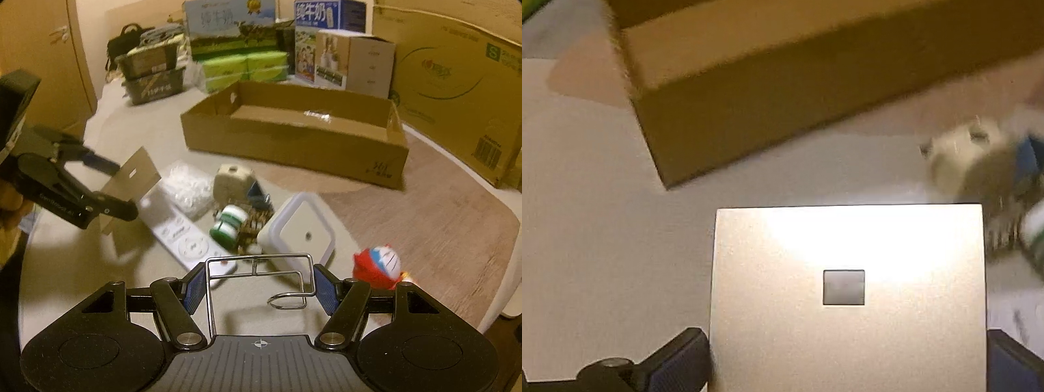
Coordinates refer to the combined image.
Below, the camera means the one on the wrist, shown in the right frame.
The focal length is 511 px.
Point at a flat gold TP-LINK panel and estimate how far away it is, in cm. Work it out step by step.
Position in the image: (849, 326)
Endpoints: (709, 337), (986, 344)
Span in pixels = √((986 − 709)² + (344 − 337)²) = 277 px
True span ≈ 7.7 cm
Distance from the camera = focal length × true span / span in pixels = 511 × 7.7 / 277 = 14.2 cm
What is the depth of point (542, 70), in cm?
37.3
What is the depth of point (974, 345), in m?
0.130
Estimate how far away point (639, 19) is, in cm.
39.4
